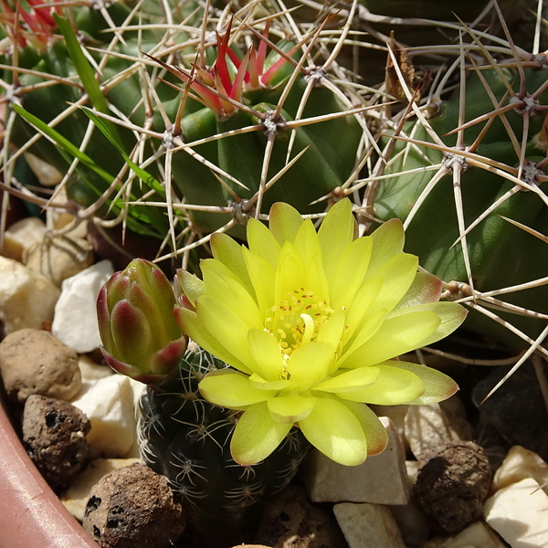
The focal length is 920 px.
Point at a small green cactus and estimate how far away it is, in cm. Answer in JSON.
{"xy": [207, 455], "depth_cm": 15.7}
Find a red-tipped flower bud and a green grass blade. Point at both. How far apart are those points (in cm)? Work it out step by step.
Red-tipped flower bud: at (140, 323), depth: about 13.9 cm
Green grass blade: at (84, 68), depth: about 18.4 cm
Offset across the image: about 5.2 cm
Depth offset = 18.4 - 13.9 = 4.5 cm
Total distance = sqrt(offset across the image^2 + depth offset^2) = sqrt(5.2^2 + 4.5^2) = 6.9 cm
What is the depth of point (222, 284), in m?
0.140
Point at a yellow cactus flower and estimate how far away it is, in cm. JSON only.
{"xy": [315, 331], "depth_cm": 15.0}
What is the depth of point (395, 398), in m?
0.130
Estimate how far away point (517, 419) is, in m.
0.188
